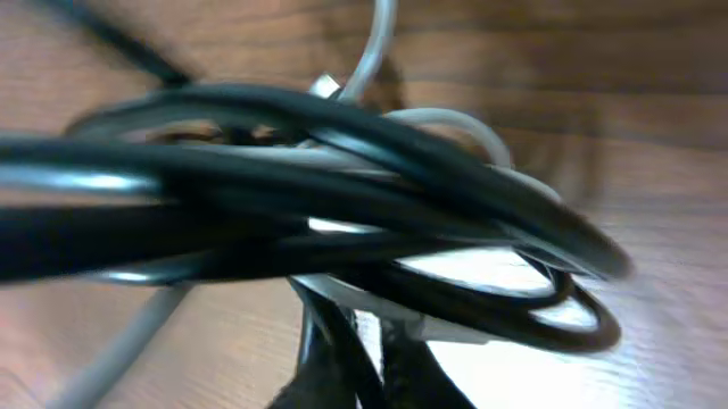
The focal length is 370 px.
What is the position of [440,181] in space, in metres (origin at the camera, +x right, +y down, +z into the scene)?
(0.014, -0.004, 0.065)

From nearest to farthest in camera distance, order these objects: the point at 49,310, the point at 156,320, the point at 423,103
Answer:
the point at 423,103 → the point at 156,320 → the point at 49,310

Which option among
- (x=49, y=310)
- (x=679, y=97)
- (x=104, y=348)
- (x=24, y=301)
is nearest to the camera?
(x=679, y=97)

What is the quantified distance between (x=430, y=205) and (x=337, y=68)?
106 mm

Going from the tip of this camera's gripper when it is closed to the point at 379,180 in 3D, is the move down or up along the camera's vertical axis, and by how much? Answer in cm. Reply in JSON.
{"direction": "up", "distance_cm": 3.9}

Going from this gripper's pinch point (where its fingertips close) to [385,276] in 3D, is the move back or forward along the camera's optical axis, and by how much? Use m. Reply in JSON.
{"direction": "back", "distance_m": 0.019}

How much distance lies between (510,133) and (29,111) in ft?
1.118

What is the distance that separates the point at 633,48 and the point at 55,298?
0.424 m

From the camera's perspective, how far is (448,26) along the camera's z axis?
0.429ft

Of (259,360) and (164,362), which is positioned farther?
(164,362)

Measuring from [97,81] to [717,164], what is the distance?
0.304 metres

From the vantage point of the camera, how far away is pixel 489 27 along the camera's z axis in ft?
0.410

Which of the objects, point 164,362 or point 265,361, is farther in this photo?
point 164,362

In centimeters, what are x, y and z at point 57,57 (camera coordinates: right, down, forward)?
(-20.4, -9.8, 24.6)

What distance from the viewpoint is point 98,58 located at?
0.226 m

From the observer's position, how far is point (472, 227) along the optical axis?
2.74 inches

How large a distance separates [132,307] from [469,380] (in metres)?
0.235

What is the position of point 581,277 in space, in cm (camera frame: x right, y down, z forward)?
(7.6, 2.6, 12.6)

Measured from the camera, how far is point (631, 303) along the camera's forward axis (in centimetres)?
12.1

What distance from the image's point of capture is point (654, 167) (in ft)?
0.366

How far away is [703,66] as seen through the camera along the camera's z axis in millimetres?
102

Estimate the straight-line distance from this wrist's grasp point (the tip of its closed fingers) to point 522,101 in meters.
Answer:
0.093

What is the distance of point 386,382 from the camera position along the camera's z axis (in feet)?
0.209

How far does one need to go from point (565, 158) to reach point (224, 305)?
0.623 ft

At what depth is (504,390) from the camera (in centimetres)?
14.7

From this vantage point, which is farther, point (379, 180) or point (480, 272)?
point (480, 272)

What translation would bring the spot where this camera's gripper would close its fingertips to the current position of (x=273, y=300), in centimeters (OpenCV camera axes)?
(-4.6, 1.7, 10.1)
